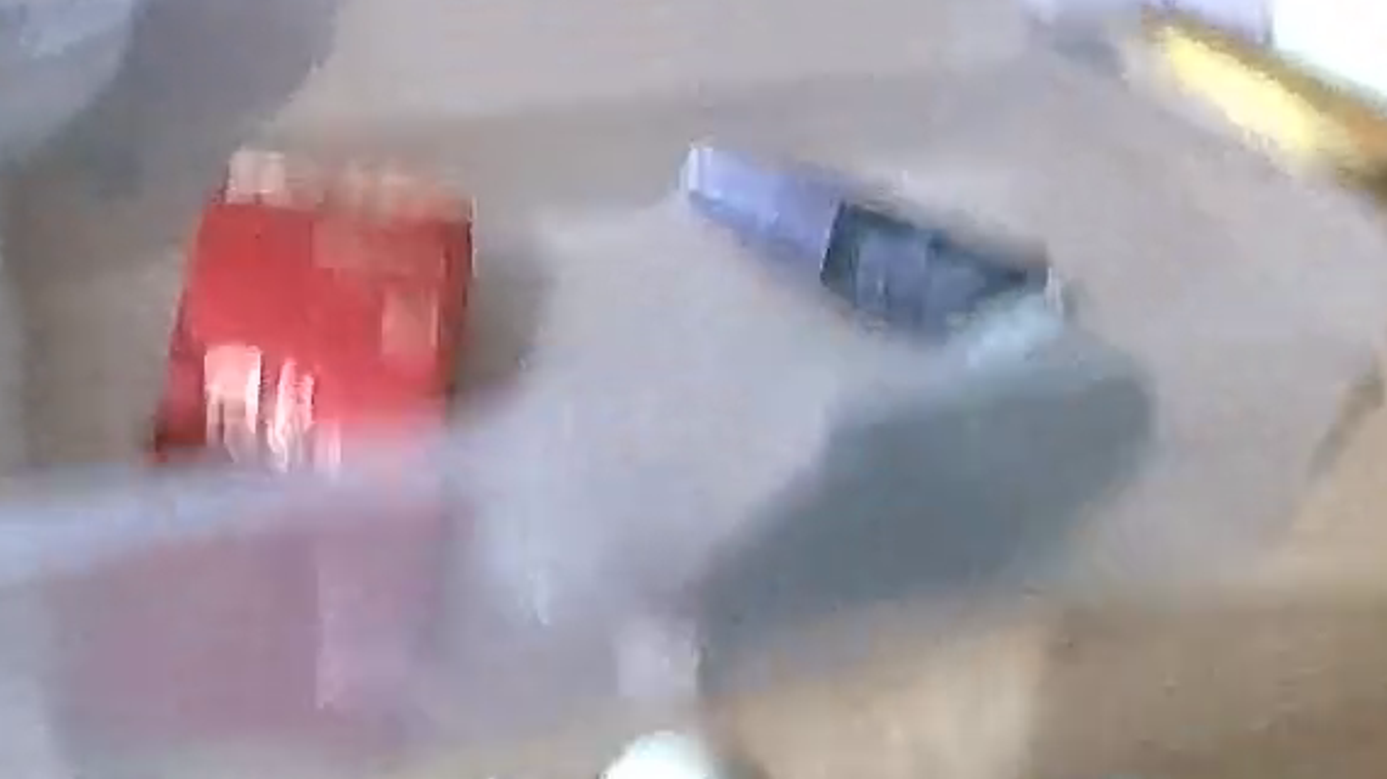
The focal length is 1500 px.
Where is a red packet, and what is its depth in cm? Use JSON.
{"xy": [315, 315], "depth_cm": 28.5}
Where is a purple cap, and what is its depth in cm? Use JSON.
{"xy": [779, 208], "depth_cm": 34.2}
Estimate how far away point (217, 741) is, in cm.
20.8
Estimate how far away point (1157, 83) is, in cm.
29.2
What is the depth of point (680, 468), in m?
0.199
